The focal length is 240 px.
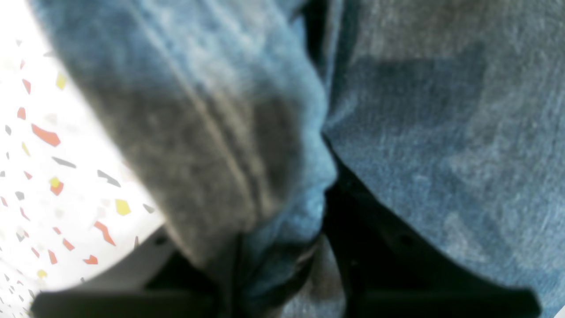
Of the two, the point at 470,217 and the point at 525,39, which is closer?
the point at 525,39

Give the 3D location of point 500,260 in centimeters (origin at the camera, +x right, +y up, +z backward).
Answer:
(11.2, -5.2, -12.4)

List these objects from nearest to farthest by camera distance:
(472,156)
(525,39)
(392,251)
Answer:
(392,251) → (525,39) → (472,156)

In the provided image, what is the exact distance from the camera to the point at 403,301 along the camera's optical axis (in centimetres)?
3.9

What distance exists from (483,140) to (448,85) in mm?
31

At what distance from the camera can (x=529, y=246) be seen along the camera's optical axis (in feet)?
0.391

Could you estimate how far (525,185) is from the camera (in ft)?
0.364

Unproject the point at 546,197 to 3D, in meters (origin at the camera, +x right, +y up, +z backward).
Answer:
(0.122, -0.017, -0.111)

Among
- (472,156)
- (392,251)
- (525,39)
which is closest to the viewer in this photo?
(392,251)

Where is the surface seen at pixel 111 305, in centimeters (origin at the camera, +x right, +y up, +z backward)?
(-3.0, -2.4, -4.0)

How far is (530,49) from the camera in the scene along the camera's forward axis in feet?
0.301

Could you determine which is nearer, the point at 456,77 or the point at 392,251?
the point at 392,251

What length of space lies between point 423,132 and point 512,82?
0.040 m

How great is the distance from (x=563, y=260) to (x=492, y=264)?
0.032 meters

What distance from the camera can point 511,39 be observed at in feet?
0.301

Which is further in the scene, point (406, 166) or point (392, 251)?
point (406, 166)

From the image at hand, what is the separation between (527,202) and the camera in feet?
0.371

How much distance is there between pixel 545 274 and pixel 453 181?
0.072m

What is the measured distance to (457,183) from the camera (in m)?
0.117

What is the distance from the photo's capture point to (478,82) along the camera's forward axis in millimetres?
99

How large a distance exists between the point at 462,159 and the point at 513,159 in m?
0.021

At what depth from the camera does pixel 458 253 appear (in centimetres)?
12.7

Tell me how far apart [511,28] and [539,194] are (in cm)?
7.7
